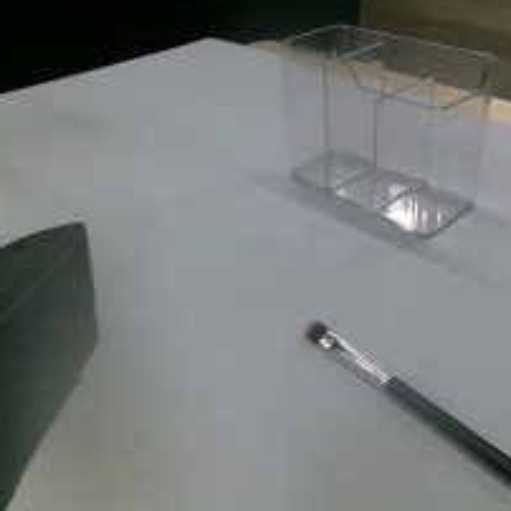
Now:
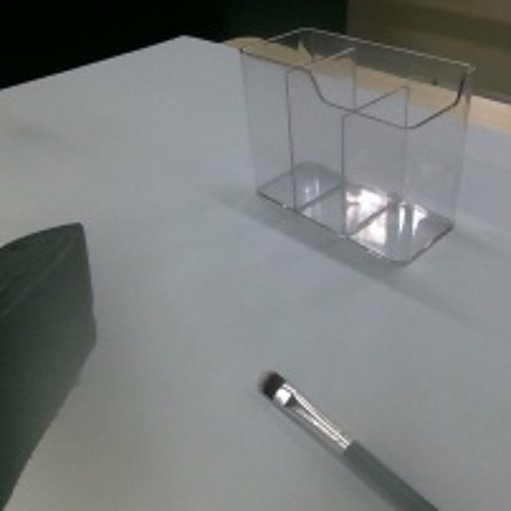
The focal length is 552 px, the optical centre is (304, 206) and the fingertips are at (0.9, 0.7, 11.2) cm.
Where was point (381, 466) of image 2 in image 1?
[420, 397]
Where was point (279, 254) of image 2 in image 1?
[313, 227]
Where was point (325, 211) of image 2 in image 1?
[355, 191]
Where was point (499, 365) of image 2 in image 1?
out of view
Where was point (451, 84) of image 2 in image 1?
[475, 74]
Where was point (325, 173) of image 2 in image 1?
[353, 159]
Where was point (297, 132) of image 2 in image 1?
[333, 116]
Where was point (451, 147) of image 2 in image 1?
[473, 134]
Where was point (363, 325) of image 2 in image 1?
[394, 286]
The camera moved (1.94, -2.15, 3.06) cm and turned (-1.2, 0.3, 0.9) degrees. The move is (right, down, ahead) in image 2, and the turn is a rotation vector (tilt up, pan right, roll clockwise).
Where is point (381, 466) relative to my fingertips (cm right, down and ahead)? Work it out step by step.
In image 1: (420, 397)
Lens distortion: small
Corrected for the turn = (420, 397) rotated by (1.2, -0.3, -0.9) degrees = (419, 382)
Disparity in y = 382 - 466 = -84 px
Pixels from centre = 382 - 206 = 176 px
Depth = (focal length * move down - pixels from centre * move ahead) / disparity = (552 * (-2.15) - 176 * 3.06) / (-84) = (-1186.8 - 538.56) / (-84) = -1725.36 / (-84) = 20.5 cm
Right of the camera = (x - centre x) * depth / focal length = (381 - 304) * 20.5 / 552 = 2.9 cm
Down from the camera = (y - centre y) * depth / focal length = (466 - 206) * 20.5 / 552 = 9.7 cm
From the fingertips = (right, down, depth) - fingertips = (2.9, 9.7, 20.5) - (0.9, 0.7, 11.2) = (2.0, 9.0, 9.3) cm
Between the fingers? no
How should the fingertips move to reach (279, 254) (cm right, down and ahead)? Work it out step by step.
In image 1: (313, 227)
Lens distortion: small
Corrected for the turn = (313, 227) rotated by (1.2, -0.3, -0.9) degrees = (310, 215)
Disparity in y = 215 - 254 = -39 px
Pixels from centre = 215 - 206 = 9 px
Depth = (focal length * move down - pixels from centre * move ahead) / disparity = (552 * (-2.15) - 9 * 3.06) / (-39) = (-1186.8 - 27.54) / (-39) = -1214.34 / (-39) = 31.1 cm
Right of the camera = (x - centre x) * depth / focal length = (279 - 304) * 31.1 / 552 = -1.4 cm
Down from the camera = (y - centre y) * depth / focal length = (254 - 206) * 31.1 / 552 = 2.7 cm
From the fingertips = (right, down, depth) - fingertips = (-1.4, 2.7, 31.1) - (0.9, 0.7, 11.2) = (-2.3, 2.0, 19.9) cm
Between the fingers? no
